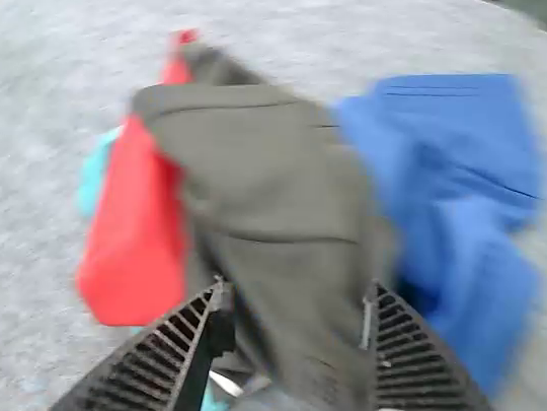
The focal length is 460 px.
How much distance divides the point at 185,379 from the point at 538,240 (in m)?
0.277

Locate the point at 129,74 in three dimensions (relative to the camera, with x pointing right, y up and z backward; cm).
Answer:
(-10.9, 9.9, -34.5)

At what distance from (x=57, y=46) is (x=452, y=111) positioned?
297mm

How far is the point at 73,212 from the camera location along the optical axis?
11.82 inches

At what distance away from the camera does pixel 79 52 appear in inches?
13.83

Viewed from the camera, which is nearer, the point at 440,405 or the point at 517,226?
the point at 440,405

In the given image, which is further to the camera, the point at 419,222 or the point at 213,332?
the point at 419,222

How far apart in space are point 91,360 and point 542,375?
258mm

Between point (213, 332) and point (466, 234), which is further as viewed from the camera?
point (466, 234)

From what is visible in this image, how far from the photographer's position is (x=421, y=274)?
255mm

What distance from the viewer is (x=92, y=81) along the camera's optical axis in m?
0.341

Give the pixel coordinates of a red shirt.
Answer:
(135,226)

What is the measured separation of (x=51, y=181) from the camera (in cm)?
30.8

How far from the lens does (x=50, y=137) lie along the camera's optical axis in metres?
0.321

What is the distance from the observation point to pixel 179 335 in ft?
0.334

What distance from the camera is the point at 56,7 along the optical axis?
36.9 centimetres

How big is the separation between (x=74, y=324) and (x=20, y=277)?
0.049m

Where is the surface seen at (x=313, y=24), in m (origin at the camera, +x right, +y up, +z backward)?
(0.031, 0.139, -0.361)
